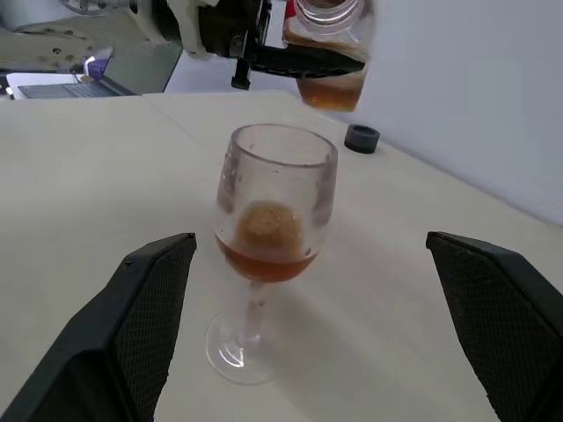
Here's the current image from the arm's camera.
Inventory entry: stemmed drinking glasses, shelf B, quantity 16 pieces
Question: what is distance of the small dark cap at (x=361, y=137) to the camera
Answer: 64.7 cm from the camera.

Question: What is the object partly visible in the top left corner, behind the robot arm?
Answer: A laptop

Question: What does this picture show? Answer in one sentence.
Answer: A robot gripper holds a jar of reddish-brown liquid near a wine glass with some of the liquid in it, with another gripper's dark fingers in the foreground.

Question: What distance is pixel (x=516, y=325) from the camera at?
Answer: 6.7 cm.

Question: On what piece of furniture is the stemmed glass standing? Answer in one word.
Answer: Table

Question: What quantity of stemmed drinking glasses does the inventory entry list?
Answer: 16 pieces

